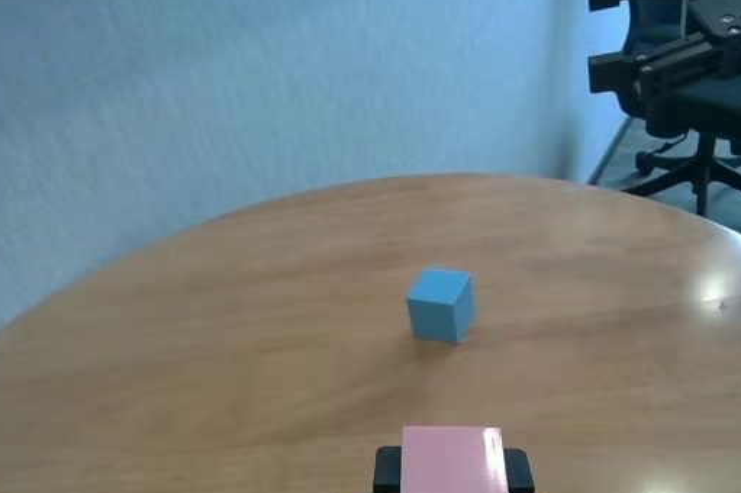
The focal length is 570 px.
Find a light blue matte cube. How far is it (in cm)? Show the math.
Position in the image: (440, 299)
Edge pixels: (440, 268), (440, 340)
Apparent size = 340 − 268 = 72 px
Real size ≈ 4.2 cm
Depth = focal length × real size ÷ apparent size = 570 × 4.2 ÷ 72 = 33.2 cm
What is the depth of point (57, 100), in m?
0.43
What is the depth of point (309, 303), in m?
0.39
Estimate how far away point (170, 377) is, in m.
0.35
